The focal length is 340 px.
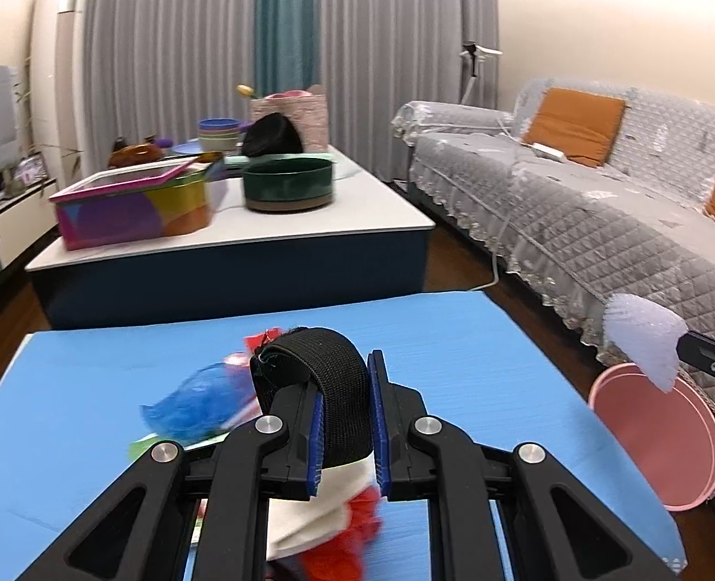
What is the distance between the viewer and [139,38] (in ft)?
4.44

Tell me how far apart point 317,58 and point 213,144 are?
1447mm

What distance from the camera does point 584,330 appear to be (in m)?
0.73

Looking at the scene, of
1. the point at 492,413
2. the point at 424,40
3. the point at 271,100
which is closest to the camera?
the point at 492,413

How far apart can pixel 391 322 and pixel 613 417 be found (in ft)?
1.29

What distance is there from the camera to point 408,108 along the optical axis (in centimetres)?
164.5

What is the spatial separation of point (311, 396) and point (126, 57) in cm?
244.7

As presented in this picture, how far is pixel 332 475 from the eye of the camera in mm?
155

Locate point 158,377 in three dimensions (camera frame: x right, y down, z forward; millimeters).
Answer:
(-211, 95, 310)

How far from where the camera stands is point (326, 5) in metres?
1.56

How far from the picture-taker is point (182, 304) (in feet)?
1.30

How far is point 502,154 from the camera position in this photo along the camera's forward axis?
1078 millimetres

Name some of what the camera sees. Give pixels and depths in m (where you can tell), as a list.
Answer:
- red plastic scrap [344,550]: 0.147 m
- curtains [289,9]: 1.501 m
- black elastic band [317,363]

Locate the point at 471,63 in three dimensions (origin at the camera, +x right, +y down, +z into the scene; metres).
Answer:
(0.787, -1.523, 1.831)

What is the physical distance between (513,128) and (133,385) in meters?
2.07

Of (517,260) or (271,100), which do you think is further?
(517,260)

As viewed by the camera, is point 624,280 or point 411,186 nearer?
point 624,280

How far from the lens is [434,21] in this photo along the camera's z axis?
1.75 meters
